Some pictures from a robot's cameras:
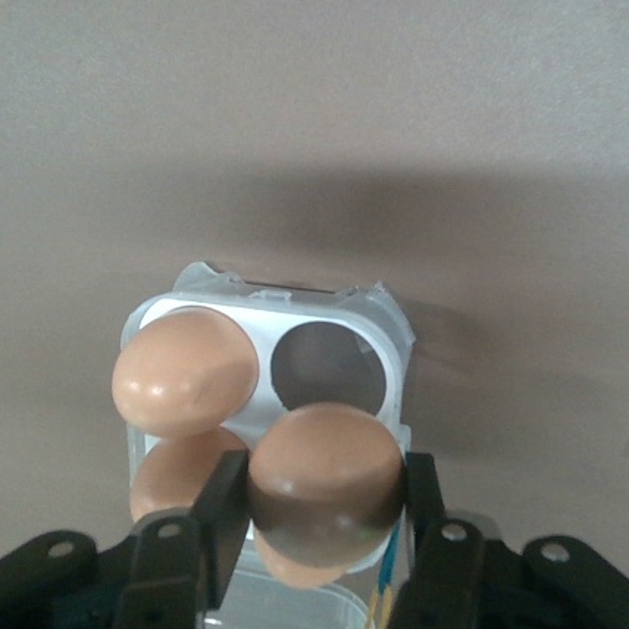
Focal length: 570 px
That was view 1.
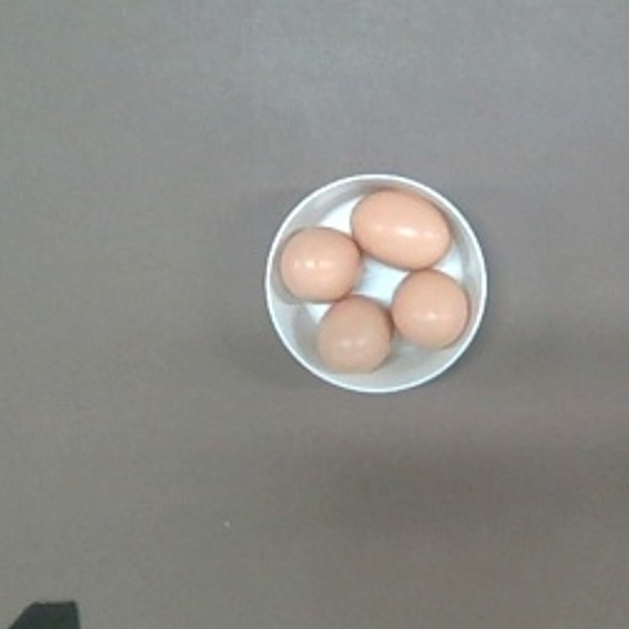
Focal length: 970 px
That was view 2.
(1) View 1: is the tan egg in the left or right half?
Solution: left
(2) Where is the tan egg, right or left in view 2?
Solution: right
